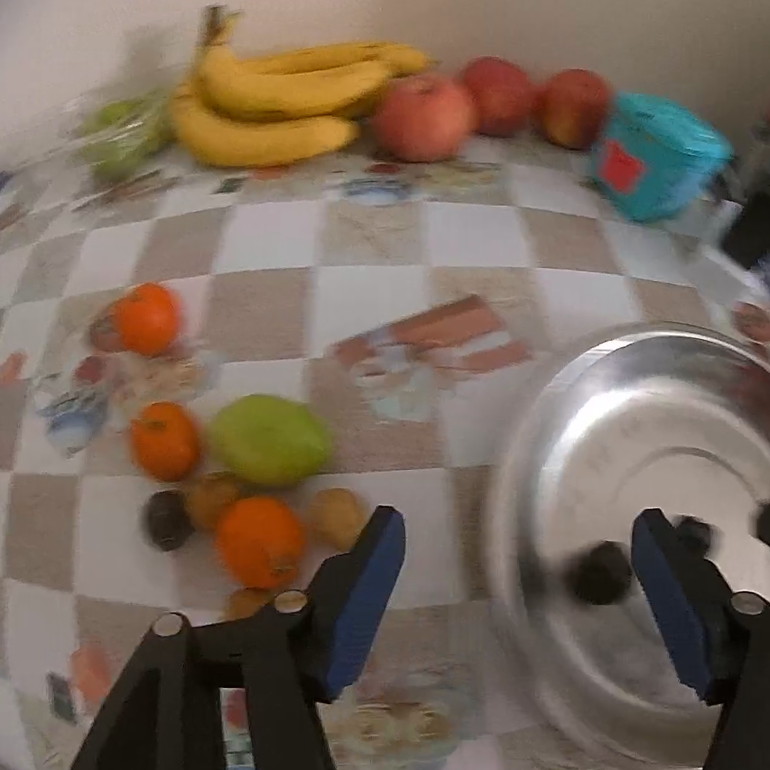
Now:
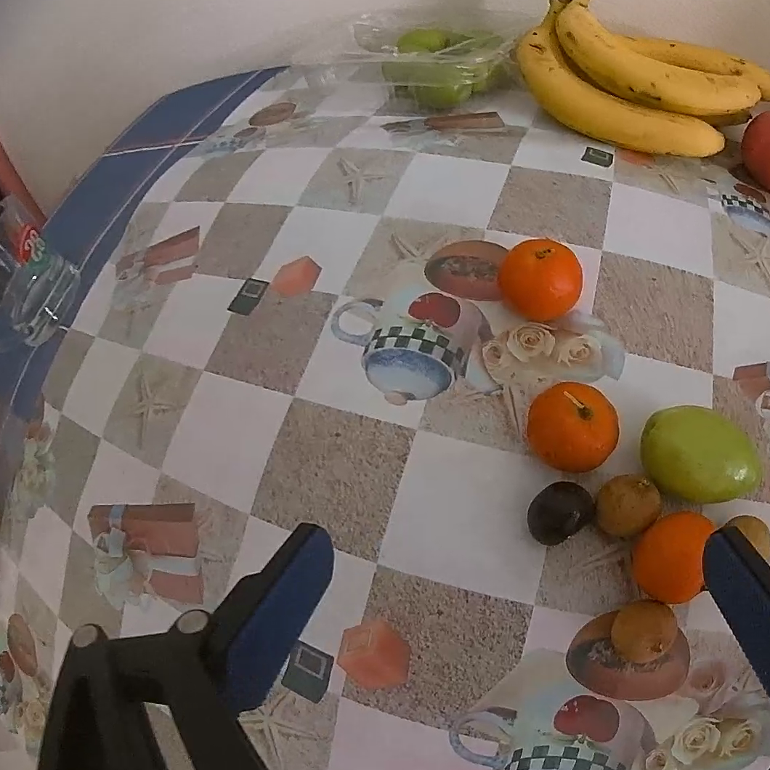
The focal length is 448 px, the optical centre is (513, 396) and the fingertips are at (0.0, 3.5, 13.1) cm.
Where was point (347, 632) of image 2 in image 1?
[72, 657]
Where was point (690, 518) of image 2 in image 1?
[252, 501]
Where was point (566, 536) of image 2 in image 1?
[183, 540]
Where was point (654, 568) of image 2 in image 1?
[230, 556]
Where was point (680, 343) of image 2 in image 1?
[274, 339]
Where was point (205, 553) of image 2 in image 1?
out of view
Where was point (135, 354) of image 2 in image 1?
out of view
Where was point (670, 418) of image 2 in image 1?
[226, 411]
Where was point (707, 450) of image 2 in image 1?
[251, 433]
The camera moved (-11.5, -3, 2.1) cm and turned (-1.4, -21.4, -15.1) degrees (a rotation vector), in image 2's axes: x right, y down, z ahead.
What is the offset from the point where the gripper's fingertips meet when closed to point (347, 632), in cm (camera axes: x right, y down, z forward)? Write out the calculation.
Match in image 1: (72, 657)
Lens distortion: too large to triangulate
Estimated depth ≈ 15.8 cm
Right of the camera ≈ -6.9 cm
Down from the camera ≈ 9.8 cm
Offset = (right, down, depth) - fingertips = (-6.9, 9.8, 15.8) - (0.0, 3.5, 13.1) = (-6.9, 6.3, 2.7) cm
If I closed now, would that point be between the fingertips? no
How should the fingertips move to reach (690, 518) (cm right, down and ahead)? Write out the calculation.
Match in image 1: (252, 501)
Lens distortion: too large to triangulate
Estimated depth ≈ 15.5 cm
Right of the camera ≈ 6.7 cm
Down from the camera ≈ 4.6 cm
Offset = (right, down, depth) - fingertips = (6.7, 4.6, 15.5) - (0.0, 3.5, 13.1) = (6.7, 1.1, 2.4) cm
If I closed now, would that point be between the fingertips? no
